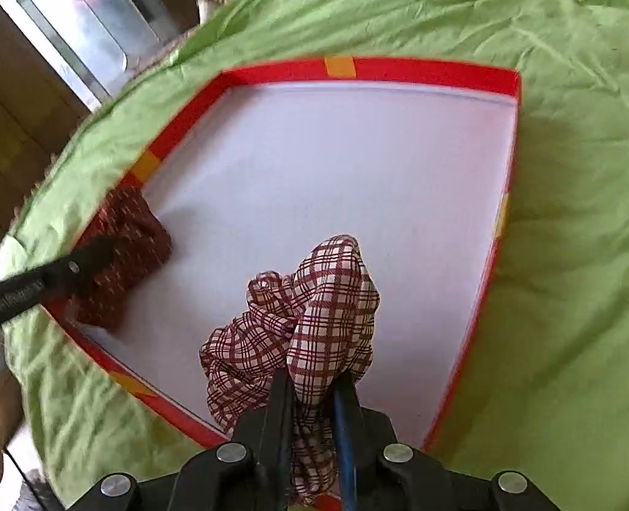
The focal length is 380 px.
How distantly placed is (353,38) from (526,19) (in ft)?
0.616

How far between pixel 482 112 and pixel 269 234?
0.524 feet

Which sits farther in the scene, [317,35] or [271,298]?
[317,35]

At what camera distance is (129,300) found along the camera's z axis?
0.226m

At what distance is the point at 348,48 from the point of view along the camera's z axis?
0.337 metres

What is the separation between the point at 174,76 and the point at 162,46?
26.21 inches

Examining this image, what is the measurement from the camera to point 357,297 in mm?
110

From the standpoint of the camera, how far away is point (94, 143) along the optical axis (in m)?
0.406

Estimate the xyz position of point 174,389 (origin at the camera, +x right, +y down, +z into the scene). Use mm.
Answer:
(-74, 69, 179)

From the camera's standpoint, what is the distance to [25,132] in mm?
700

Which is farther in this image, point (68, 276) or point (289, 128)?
point (289, 128)

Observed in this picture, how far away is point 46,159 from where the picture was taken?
774 millimetres

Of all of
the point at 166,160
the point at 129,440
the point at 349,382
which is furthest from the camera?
the point at 166,160

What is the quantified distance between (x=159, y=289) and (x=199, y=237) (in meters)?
0.042

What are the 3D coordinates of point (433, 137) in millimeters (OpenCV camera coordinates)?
(74, -74, 218)

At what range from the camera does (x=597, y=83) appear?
8.15 inches

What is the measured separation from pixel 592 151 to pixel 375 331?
0.178m

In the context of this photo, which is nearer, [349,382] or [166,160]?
[349,382]

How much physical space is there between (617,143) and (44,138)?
1080 mm

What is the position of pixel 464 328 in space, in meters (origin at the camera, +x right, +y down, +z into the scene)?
(0.064, 0.030, 0.150)

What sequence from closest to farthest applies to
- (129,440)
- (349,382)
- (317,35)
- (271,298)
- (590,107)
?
(349,382)
(271,298)
(129,440)
(590,107)
(317,35)

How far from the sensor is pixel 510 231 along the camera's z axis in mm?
172

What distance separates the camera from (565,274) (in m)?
0.148
